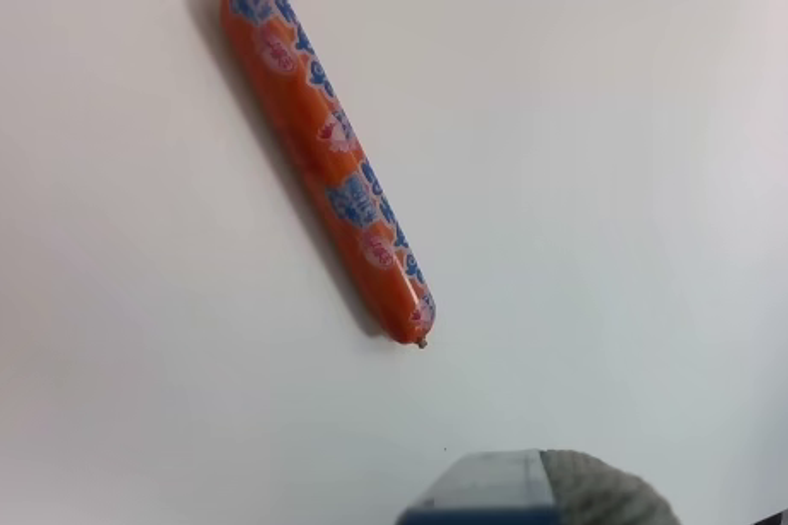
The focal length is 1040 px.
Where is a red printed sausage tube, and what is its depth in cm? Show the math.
Location: (334, 173)
Edge pixels: (302, 183), (364, 152)
Apparent span = √((364 - 302)² + (183 - 152)²) = 69 px
Physical span ≈ 3.0 cm
Distance from the camera = focal length · physical span / apparent span = 1040 · 3.0 / 69 = 45.2 cm
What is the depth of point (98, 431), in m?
0.391
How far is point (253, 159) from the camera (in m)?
0.444
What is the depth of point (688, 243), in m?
0.730
